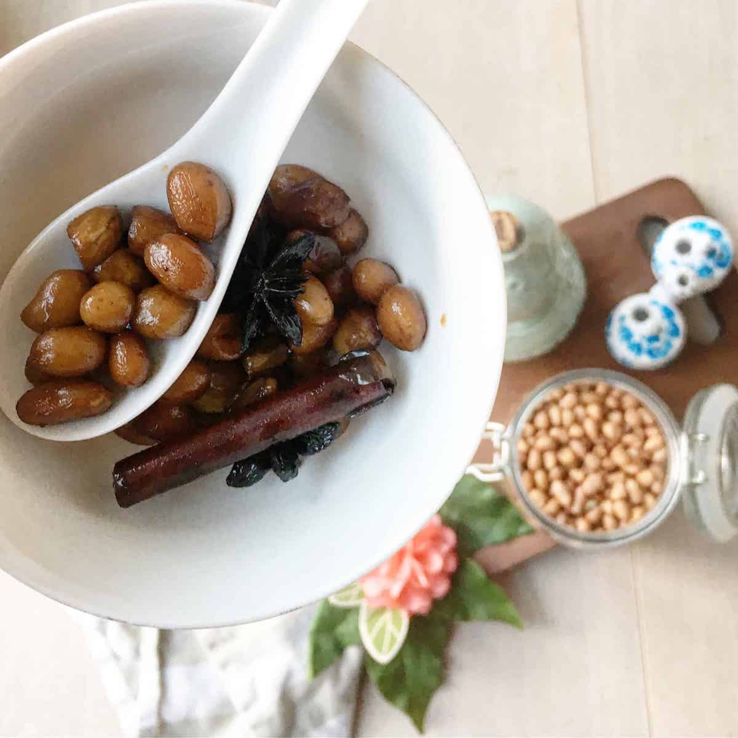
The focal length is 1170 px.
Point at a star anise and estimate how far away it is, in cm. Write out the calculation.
Location: (269, 281)
Edges: (263, 335), (275, 224)
Apparent size = √((275 − 263)² + (335 − 224)²) = 112 px
Physical size ≈ 2.4 cm
Distance from the camera = focal length × physical size / apparent size = 1170 × 2.4 / 112 = 25.1 cm
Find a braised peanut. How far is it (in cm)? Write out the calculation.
Location: (63, 401)
Edges: (15, 409), (111, 394)
Apparent size = √((111 − 15)² + (409 − 394)²) = 97 px
Physical size ≈ 2.0 cm
Distance from the camera = focal length × physical size / apparent size = 1170 × 2.0 / 97 = 24.1 cm
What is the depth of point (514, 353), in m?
0.301
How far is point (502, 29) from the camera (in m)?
0.320
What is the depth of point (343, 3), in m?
0.234
